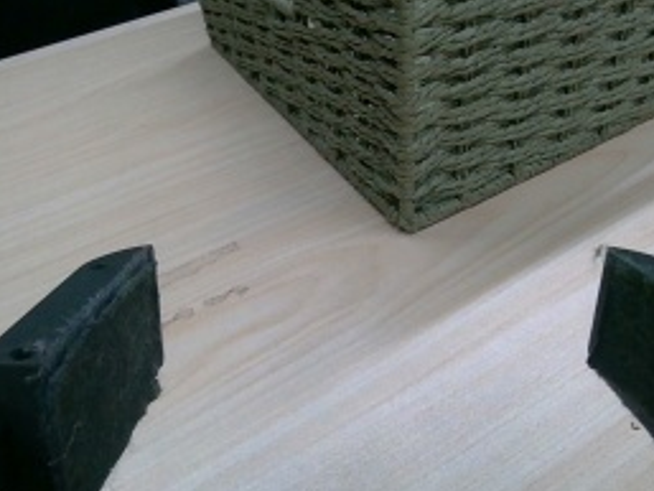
Give me the depth of pixel column 375, row 306. (Unit: centimetres) Return JSON. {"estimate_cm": 21.7}
Given the woven basket at column 538, row 52 and pixel column 334, row 400, return the one closer to the camera. Return JSON. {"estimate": "pixel column 334, row 400"}
Check whether the distance from the camera to pixel column 357, row 357 is below 40 centimeters. Return JSON. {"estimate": true}
Would you say pixel column 474, row 365 is behind pixel column 530, row 263, depth-wise, from the camera's view? Return JSON. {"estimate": false}
